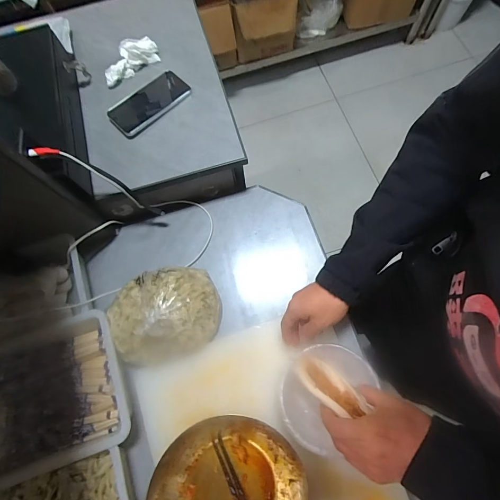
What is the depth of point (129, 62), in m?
0.622
